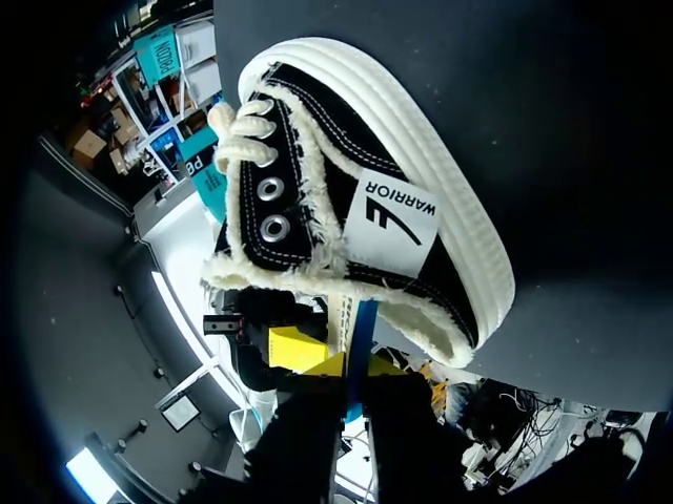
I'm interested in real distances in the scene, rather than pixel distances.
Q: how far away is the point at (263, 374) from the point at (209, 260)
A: 16.2 cm.
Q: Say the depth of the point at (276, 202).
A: 8.4 cm.
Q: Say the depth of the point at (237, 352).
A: 19.0 cm.
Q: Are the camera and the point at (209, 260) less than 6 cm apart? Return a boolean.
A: False
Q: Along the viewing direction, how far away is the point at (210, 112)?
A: 9.5 cm.
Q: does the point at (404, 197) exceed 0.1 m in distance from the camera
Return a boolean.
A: False
